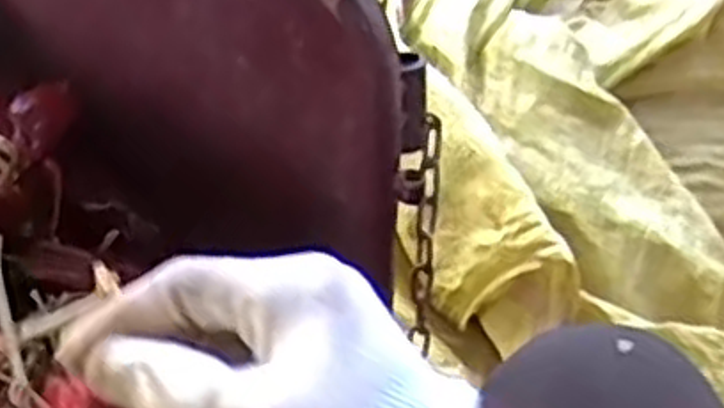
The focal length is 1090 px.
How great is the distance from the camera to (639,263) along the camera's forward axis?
0.943 metres

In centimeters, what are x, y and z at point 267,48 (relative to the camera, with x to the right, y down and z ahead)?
(-4.3, -6.9, 49.1)

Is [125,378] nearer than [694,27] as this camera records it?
Yes

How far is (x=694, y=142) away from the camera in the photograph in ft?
3.427

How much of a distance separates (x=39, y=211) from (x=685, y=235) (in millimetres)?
602

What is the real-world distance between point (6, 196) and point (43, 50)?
98mm

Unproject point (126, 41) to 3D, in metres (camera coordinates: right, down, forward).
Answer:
(-0.117, -0.081, 0.544)

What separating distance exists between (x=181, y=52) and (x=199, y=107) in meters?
0.031

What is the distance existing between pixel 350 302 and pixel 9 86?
1.124 ft

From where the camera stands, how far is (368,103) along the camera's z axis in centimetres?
46.4

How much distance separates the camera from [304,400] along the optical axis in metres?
0.329

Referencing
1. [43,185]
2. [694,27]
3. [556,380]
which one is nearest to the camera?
[556,380]

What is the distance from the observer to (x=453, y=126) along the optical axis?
0.945 meters

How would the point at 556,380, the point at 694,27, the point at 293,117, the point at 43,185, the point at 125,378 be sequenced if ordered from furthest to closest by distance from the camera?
1. the point at 694,27
2. the point at 43,185
3. the point at 293,117
4. the point at 556,380
5. the point at 125,378

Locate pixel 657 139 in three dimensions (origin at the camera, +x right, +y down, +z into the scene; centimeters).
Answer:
(27.5, -6.0, 103.5)

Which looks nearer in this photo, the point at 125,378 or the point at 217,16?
the point at 125,378

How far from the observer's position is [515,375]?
0.456 meters

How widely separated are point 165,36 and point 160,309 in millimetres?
214

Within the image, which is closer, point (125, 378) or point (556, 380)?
point (125, 378)

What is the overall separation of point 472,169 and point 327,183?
1.446ft

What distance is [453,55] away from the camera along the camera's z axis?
39.49 inches

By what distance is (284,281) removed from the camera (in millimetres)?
341

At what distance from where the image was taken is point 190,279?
13.56 inches
